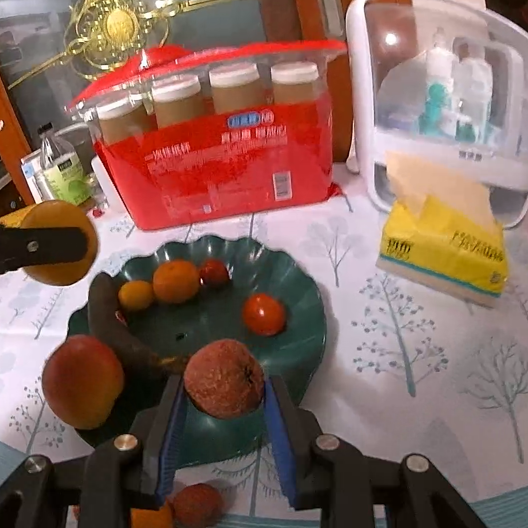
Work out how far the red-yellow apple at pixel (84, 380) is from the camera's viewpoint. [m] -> 0.185
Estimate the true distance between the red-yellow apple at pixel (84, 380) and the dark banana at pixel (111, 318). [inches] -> 3.4
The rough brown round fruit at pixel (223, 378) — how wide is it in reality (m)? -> 0.029
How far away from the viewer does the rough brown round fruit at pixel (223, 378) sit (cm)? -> 10.5
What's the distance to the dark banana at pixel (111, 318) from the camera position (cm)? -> 26.2
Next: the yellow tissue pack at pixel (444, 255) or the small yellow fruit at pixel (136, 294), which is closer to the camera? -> yellow tissue pack
